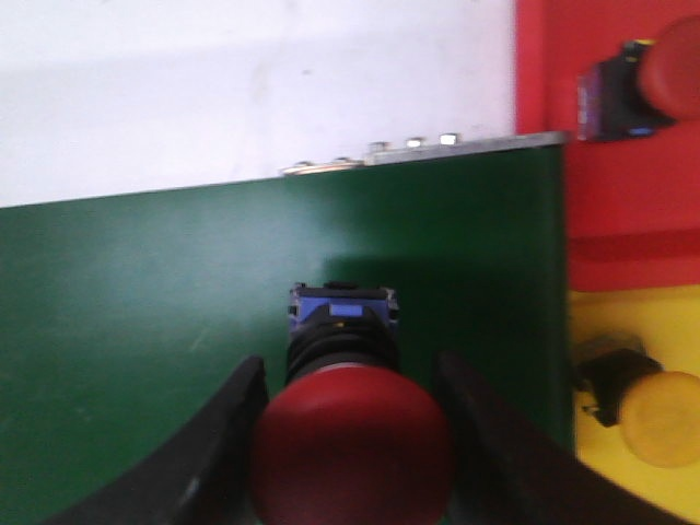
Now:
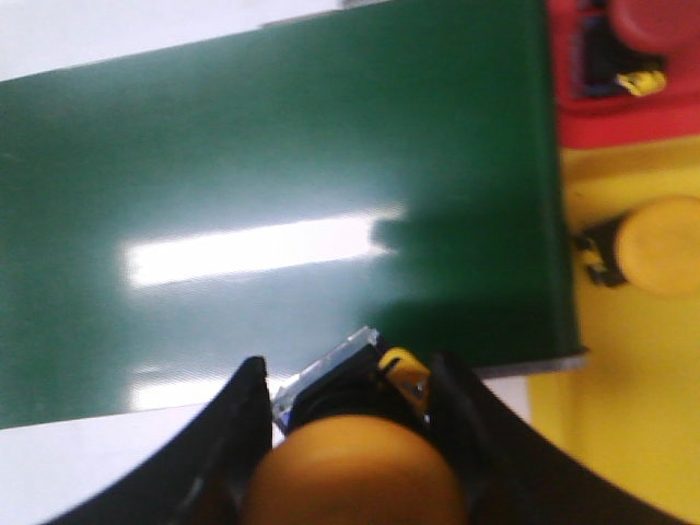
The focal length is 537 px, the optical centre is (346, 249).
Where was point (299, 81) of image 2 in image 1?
[324, 230]
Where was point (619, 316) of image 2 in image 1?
[603, 433]
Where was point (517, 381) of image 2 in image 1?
hidden
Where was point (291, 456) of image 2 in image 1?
moved
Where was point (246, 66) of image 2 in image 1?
[271, 210]
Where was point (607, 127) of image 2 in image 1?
[610, 271]
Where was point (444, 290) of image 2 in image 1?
hidden
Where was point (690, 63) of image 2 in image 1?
[686, 201]
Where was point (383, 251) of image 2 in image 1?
hidden
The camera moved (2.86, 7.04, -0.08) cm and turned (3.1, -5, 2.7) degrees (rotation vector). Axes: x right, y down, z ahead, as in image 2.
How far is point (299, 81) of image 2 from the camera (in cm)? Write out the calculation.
Same point in image 1: (324, 230)
Lens distortion: small
With the camera's turn undone = (324, 230) rotated by (-3.1, 5, -2.7) degrees = (371, 259)
Shift in y = 259 - 81 = 178 px
Pixels from centre = 259 - 249 = 10 px
Depth = (focal length * move down - pixels from centre * move ahead) / shift = (537 * 7.04 - 10 * (-0.08)) / 178 = (3780.48 - (-0.8)) / 178 = 3781.28 / 178 = 21.2 cm
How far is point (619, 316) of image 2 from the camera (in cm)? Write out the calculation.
Same point in image 1: (603, 433)
Lens distortion: small
With the camera's turn undone = (603, 433) rotated by (-3.1, 5, -2.7) degrees = (679, 462)
Shift in y = 462 - 316 = 146 px
Pixels from centre = 462 - 249 = 213 px
Depth = (focal length * move down - pixels from centre * move ahead) / shift = (537 * 7.04 - 213 * (-0.08)) / 146 = (3780.48 - (-17.04)) / 146 = 3797.52 / 146 = 26.0 cm
